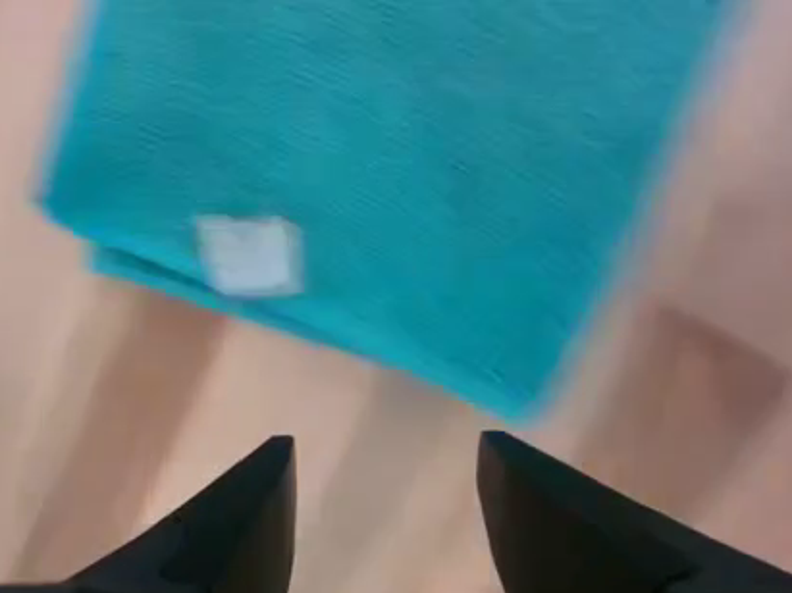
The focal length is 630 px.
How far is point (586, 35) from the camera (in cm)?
14.1
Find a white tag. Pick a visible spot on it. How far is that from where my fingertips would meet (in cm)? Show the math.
Where the fingertips would meet: pixel (383, 462), depth: about 11.0 cm
White tag: pixel (249, 255), depth: about 16.6 cm
Ahead = object depth - fingertip depth = 16.6 - 11.0 = 5.6 cm
Right of the fingertips: about -3.0 cm
Down from the fingertips: about -4.5 cm
Straight-line distance = sqrt(ahead^2 + right^2 + down^2) = sqrt(5.6^2 + (-3.0)^2 + (-4.5)^2) = 7.8 cm
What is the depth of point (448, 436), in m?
0.17
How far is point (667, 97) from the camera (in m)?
0.14
